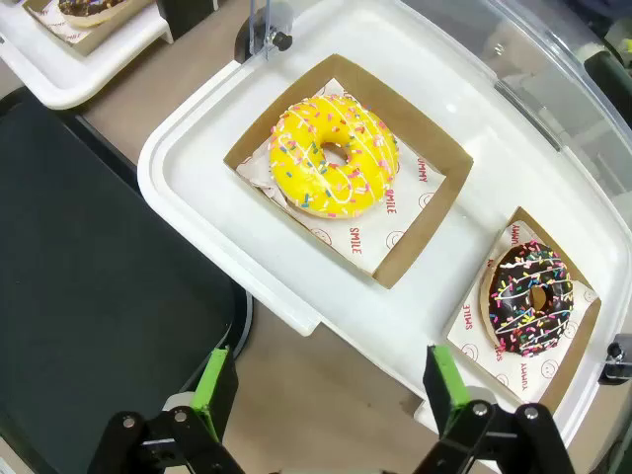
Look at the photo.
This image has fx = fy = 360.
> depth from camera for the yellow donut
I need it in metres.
The yellow donut is at a depth of 0.233 m.
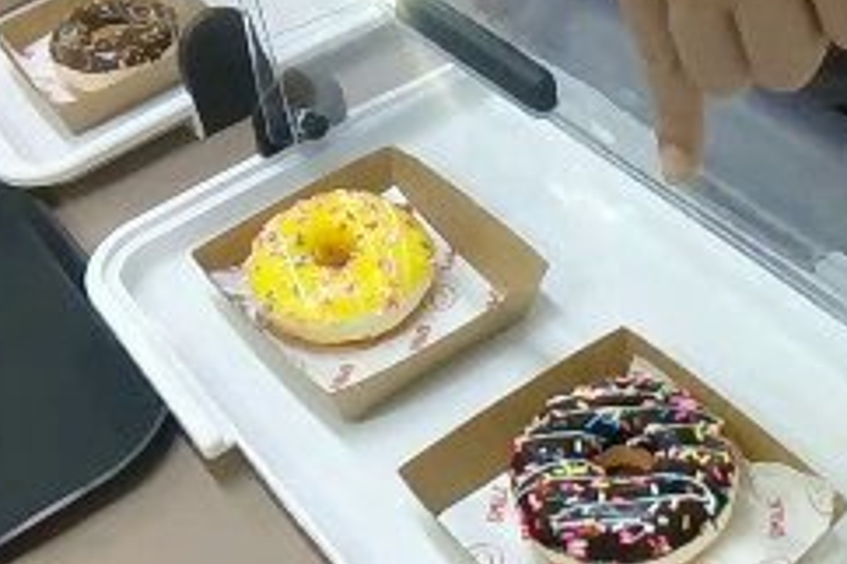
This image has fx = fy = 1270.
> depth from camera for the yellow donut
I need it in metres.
The yellow donut is at a depth of 0.615 m.
